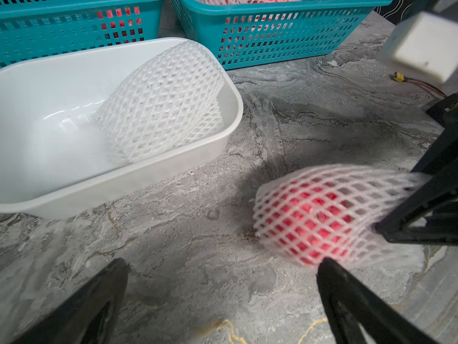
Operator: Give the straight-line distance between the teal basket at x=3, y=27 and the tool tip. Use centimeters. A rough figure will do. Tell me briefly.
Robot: The teal basket at x=3, y=27 lies roughly 30 cm from the fingertips.
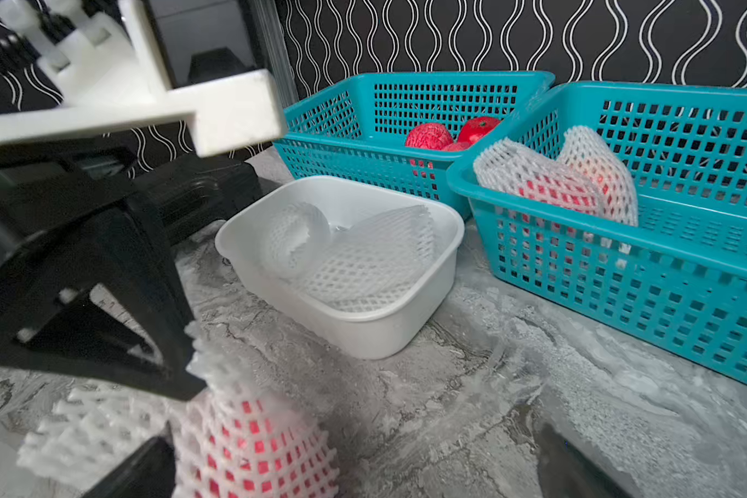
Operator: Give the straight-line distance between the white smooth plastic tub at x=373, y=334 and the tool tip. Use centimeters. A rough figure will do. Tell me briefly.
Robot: The white smooth plastic tub at x=373, y=334 lies roughly 19 cm from the fingertips.
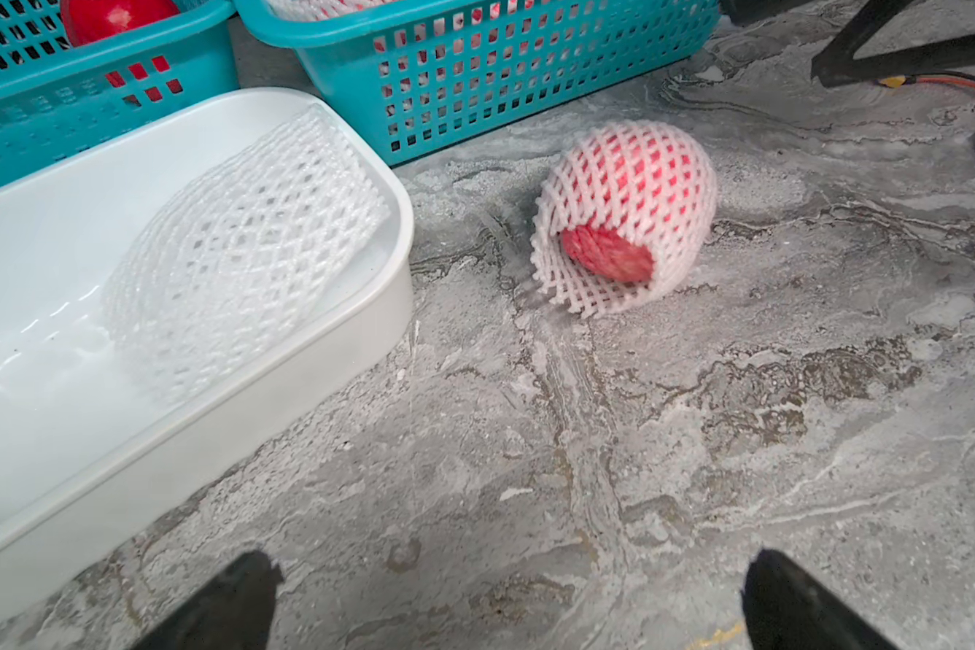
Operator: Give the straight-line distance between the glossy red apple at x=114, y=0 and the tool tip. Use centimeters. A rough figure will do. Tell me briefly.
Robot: The glossy red apple at x=114, y=0 lies roughly 42 cm from the fingertips.
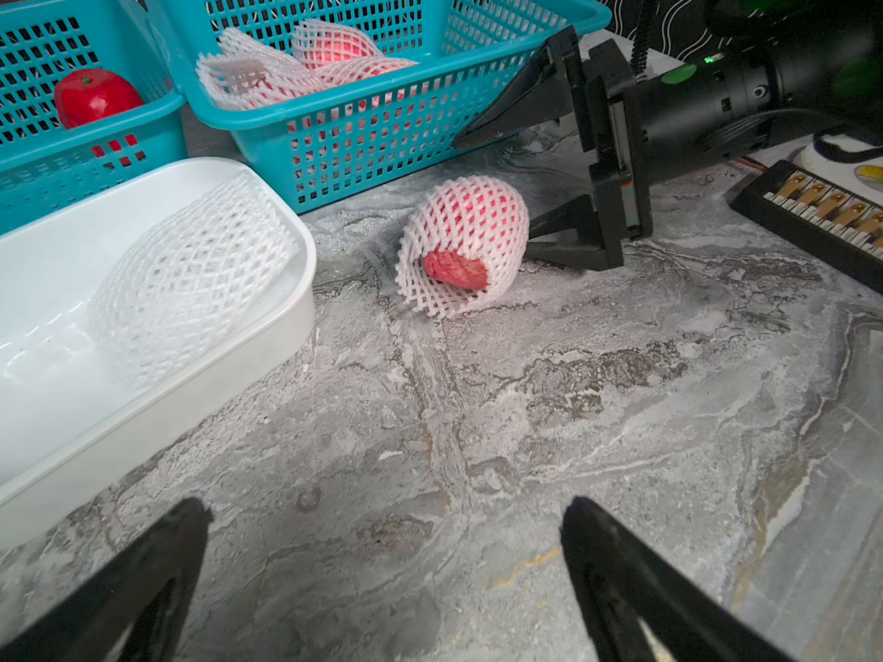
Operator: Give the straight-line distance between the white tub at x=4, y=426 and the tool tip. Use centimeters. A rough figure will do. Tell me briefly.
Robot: The white tub at x=4, y=426 lies roughly 28 cm from the fingertips.
